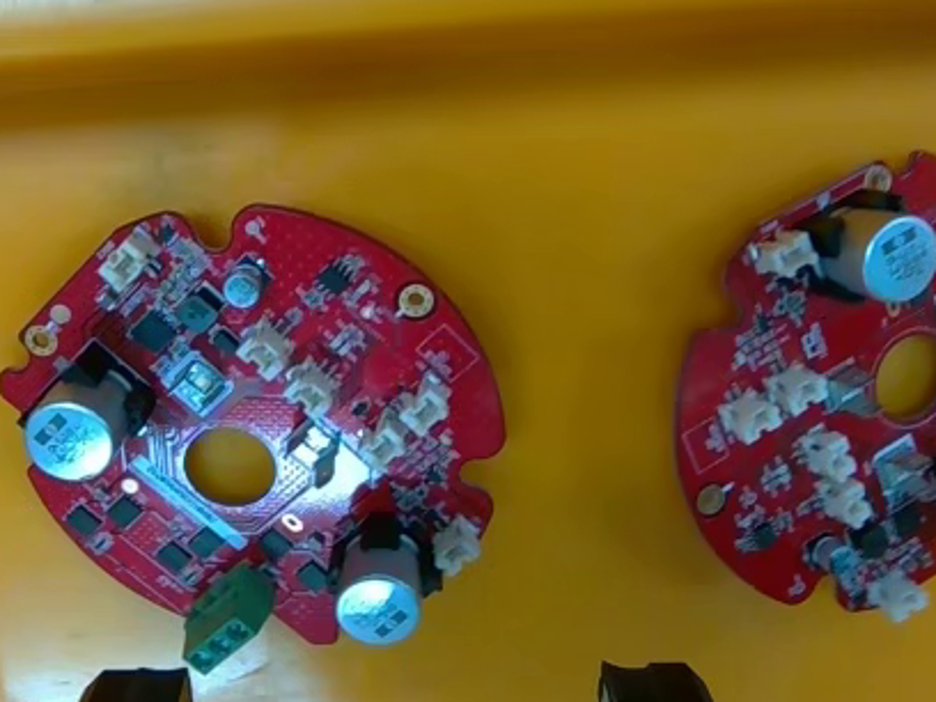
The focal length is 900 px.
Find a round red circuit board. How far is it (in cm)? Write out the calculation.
Pixel: (253, 453)
Edge pixels: (95, 253), (361, 519)
Span in the image = √((361 - 95)² + (519 - 253)²) = 376 px
Real span ≈ 7.2 cm
Distance from the camera = focal length · real span / span in the image = 900 · 7.2 / 376 = 17.2 cm
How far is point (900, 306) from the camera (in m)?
0.18
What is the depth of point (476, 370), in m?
0.17
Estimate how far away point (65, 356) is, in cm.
16.6
